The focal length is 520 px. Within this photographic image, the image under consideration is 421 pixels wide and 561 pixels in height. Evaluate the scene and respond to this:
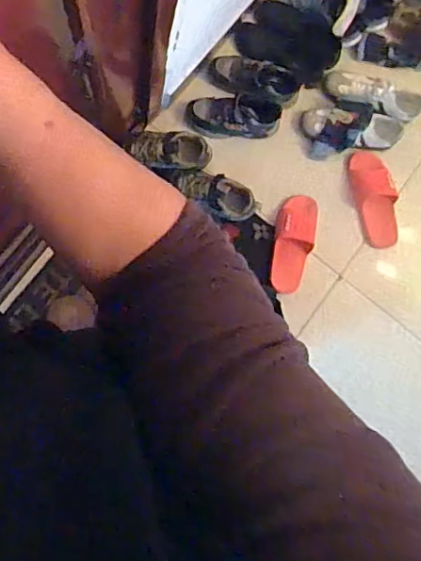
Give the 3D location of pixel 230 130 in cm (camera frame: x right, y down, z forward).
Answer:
(5.0, -35.1, 119.8)

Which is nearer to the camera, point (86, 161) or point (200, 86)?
point (86, 161)

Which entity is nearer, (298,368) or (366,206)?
(298,368)

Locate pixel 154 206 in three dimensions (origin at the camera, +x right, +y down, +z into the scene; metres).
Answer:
(-0.032, -0.043, 0.304)

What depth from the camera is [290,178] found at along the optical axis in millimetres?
1300

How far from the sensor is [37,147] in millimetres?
272

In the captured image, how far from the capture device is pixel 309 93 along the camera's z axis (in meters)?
1.230

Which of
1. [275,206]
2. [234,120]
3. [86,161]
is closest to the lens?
[86,161]

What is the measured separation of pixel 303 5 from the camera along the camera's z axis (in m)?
1.225

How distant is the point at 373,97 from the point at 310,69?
163mm

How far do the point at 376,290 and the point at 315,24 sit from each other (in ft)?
2.150

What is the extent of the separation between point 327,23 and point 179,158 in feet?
1.623

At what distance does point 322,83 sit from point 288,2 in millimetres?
225

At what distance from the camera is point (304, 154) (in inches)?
50.89

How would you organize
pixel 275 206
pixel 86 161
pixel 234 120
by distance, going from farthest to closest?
pixel 275 206
pixel 234 120
pixel 86 161

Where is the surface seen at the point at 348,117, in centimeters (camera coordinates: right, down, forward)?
(33.1, -38.9, 123.6)

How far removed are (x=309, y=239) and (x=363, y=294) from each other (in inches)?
7.61

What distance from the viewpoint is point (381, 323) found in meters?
1.335

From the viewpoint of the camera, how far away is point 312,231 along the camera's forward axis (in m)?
1.302

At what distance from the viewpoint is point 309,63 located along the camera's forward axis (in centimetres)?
125.2

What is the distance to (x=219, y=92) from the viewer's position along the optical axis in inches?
46.69

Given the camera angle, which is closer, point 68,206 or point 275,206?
point 68,206
